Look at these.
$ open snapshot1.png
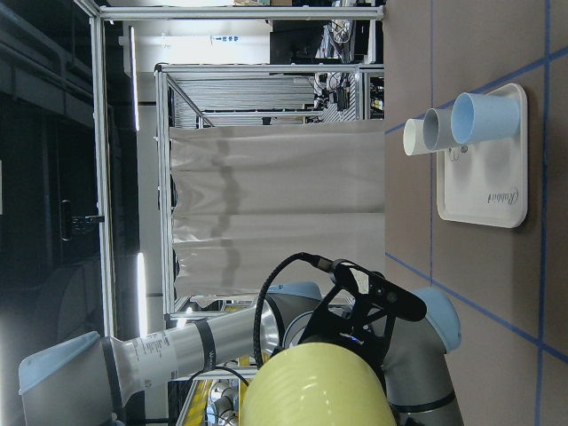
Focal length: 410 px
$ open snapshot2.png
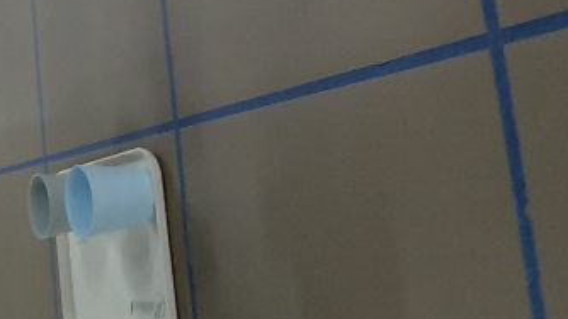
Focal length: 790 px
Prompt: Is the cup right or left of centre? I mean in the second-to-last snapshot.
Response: right

